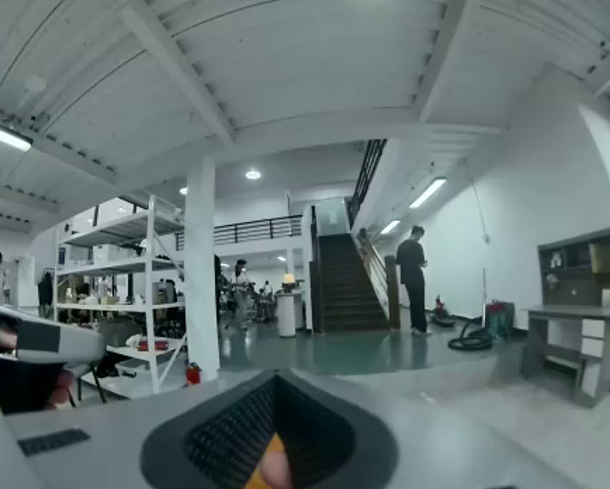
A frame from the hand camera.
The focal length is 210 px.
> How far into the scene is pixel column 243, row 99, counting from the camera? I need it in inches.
It's 71.5in away.
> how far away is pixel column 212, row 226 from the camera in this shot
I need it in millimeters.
It's roughly 2235mm from the lens.
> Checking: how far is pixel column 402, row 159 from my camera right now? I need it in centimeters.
299.2cm.
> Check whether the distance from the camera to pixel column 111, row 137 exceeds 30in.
Yes
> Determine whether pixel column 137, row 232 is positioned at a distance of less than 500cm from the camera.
Yes
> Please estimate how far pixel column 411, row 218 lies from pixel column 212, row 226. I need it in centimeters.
I'd say 484.9cm.
